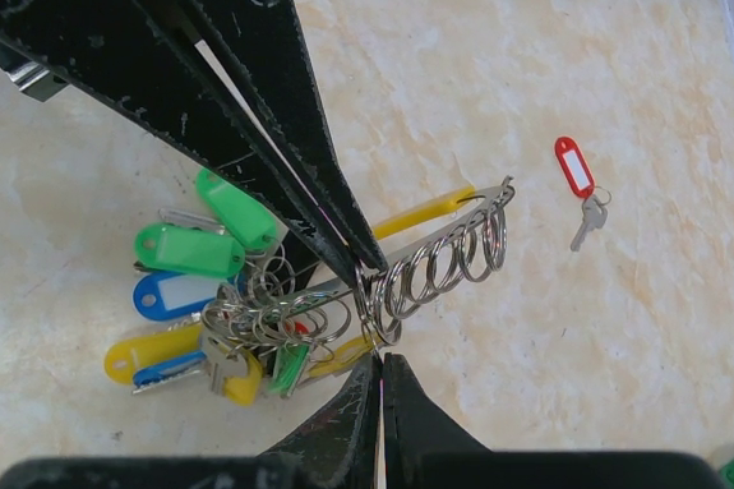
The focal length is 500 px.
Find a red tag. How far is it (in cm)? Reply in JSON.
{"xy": [578, 175], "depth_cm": 37.3}
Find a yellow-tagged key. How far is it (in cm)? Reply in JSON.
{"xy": [130, 355], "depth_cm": 21.8}
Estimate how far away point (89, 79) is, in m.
0.079
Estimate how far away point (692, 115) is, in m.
0.467
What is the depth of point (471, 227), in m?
0.150
